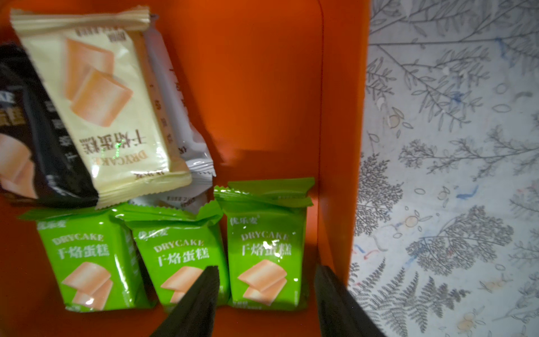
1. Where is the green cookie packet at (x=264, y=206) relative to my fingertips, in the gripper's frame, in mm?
The fingertips will meet the green cookie packet at (x=264, y=206) after a gripper-frame move of 2 mm left, 23 mm up and 22 mm forward.
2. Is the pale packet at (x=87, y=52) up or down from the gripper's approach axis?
In the end effector's frame, the vertical direction toward the pale packet at (x=87, y=52) is up.
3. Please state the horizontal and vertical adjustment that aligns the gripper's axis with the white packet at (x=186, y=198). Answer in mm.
The in-plane displacement from the gripper axis to the white packet at (x=186, y=198) amounts to 49 mm left and 23 mm up.
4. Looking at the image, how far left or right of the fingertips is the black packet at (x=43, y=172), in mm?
Relative to the jaws, the side-to-side position of the black packet at (x=43, y=172) is 113 mm left.
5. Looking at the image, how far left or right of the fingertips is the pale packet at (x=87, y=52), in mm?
Relative to the jaws, the side-to-side position of the pale packet at (x=87, y=52) is 75 mm left.
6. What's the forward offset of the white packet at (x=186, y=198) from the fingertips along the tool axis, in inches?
Counting only the direction the gripper points, the white packet at (x=186, y=198) is ahead of the jaw tips by 1.2 in.
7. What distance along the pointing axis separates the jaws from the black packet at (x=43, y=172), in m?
Along where the gripper points, the separation between its tips and the black packet at (x=43, y=172) is 0.020 m.
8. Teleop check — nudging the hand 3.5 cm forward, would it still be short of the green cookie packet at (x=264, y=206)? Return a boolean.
false
